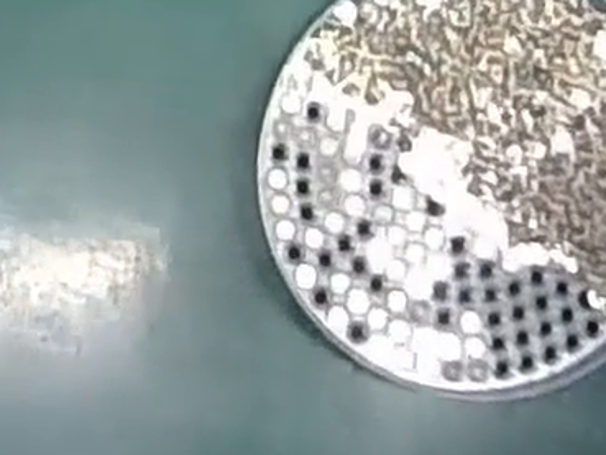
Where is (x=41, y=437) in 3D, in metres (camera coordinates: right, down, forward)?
(-0.070, 0.056, 0.330)

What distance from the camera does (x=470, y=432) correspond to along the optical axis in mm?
338

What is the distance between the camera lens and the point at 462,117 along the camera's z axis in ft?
1.06

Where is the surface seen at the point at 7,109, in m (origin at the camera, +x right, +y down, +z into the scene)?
(-0.080, -0.032, 0.329)

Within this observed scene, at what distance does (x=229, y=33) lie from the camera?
1.095ft

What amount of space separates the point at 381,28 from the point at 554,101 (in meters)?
0.05

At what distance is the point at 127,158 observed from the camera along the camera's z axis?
331mm

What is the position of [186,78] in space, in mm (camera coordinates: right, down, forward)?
(-32, -41, 332)

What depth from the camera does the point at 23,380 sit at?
329 mm

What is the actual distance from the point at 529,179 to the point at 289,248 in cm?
6.6

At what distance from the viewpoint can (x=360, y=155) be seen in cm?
32.4

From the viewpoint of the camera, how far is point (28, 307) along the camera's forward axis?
0.33 metres

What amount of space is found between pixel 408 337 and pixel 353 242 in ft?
0.09

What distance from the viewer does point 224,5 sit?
0.33 metres

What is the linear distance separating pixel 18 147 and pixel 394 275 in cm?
10.6

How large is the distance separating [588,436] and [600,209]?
0.06 m

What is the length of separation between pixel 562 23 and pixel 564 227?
0.05m

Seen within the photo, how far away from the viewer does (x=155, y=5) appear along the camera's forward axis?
33.2cm
